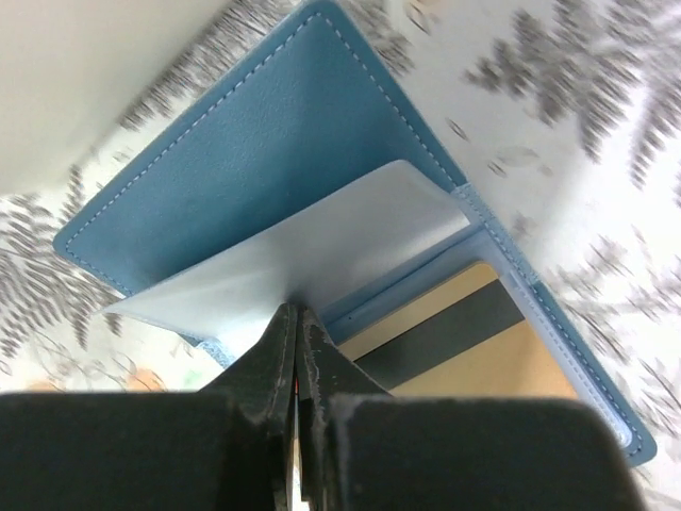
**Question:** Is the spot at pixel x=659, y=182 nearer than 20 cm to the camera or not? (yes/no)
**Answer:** Yes.

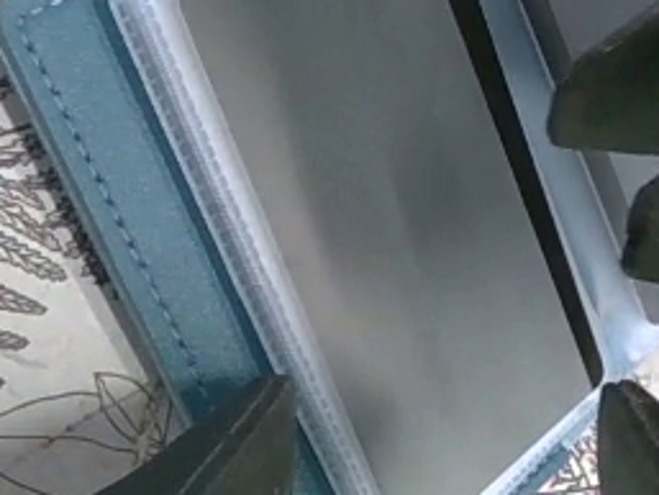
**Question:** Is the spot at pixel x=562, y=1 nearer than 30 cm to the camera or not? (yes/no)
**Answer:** Yes.

